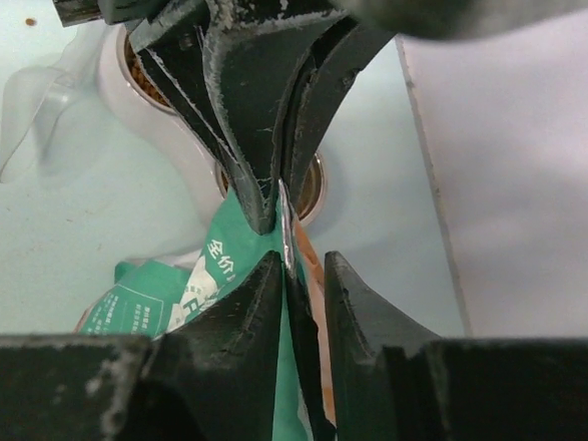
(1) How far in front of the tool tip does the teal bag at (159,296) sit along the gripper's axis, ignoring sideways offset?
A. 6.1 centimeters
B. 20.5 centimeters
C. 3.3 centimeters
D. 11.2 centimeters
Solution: C. 3.3 centimeters
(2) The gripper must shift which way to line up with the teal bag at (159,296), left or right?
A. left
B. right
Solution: A. left
